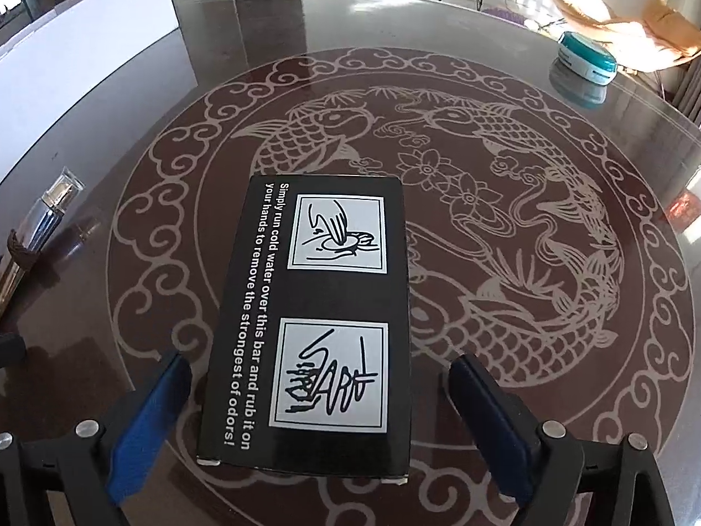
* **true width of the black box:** 0.056 meters
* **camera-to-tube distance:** 0.148 meters
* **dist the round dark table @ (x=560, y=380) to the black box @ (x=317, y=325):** 0.107 meters
